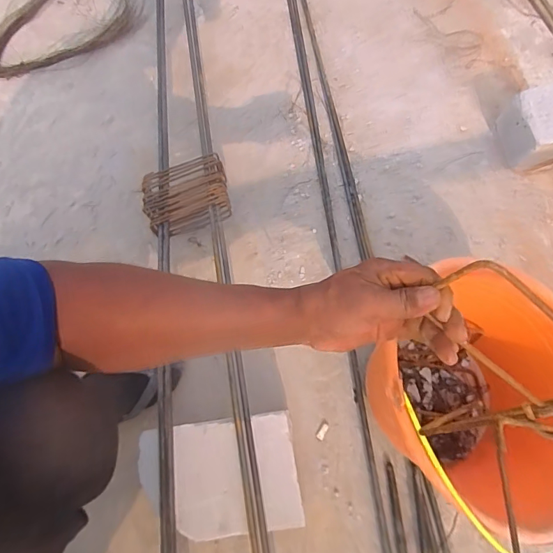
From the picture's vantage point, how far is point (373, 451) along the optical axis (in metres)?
0.749

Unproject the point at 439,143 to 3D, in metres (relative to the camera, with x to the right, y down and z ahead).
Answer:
(0.367, -0.306, 0.933)

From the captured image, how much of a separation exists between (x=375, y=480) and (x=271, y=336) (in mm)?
486

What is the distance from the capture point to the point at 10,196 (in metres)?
0.900

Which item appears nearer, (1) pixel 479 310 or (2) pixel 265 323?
(2) pixel 265 323

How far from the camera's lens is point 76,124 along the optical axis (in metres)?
1.019

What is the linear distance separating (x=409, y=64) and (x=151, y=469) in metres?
1.023

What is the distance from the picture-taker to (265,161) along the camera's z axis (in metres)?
0.925

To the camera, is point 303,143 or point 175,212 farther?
point 303,143

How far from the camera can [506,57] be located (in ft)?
3.303

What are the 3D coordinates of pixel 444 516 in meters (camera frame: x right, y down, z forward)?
(0.254, 0.355, 0.729)

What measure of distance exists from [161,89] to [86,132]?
0.753 ft

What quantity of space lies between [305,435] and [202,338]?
465 millimetres

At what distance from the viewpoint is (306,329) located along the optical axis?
1.178 feet

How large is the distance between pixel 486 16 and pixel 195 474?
1260 millimetres

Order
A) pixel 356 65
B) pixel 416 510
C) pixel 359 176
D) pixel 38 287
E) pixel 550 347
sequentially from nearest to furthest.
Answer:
pixel 38 287 → pixel 550 347 → pixel 416 510 → pixel 359 176 → pixel 356 65

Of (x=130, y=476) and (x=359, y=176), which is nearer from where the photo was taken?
(x=130, y=476)

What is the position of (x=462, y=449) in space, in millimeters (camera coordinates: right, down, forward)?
(289, 259, 732)

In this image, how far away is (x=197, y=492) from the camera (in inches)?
25.51

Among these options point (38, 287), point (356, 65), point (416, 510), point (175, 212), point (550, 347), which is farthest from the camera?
point (356, 65)

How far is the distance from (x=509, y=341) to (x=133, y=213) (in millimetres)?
749

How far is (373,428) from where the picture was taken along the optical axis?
753 millimetres

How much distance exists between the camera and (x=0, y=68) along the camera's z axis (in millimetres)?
995
